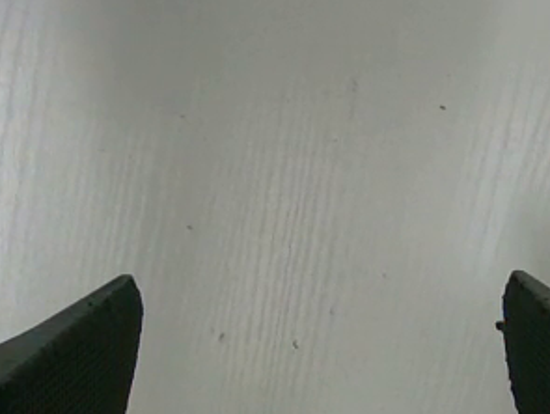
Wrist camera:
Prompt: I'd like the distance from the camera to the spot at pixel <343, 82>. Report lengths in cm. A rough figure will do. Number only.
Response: 27

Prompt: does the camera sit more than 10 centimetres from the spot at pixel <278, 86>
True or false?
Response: True.

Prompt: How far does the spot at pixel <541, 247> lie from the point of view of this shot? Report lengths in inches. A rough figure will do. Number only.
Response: 12

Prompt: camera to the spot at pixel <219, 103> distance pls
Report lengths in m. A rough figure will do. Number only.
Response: 0.26

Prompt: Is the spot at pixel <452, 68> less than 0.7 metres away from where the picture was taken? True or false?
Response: True.

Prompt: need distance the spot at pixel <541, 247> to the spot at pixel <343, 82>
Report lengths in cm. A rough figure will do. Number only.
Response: 12

